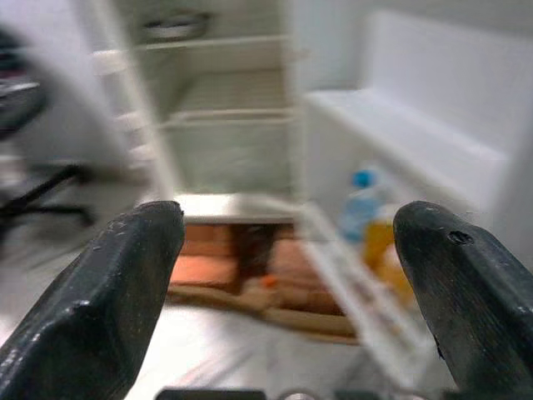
Longest visible extent of the bottle at [361, 206]? 11.5 cm
Let me know the depth of the bottle at [361, 206]. 51.0 cm
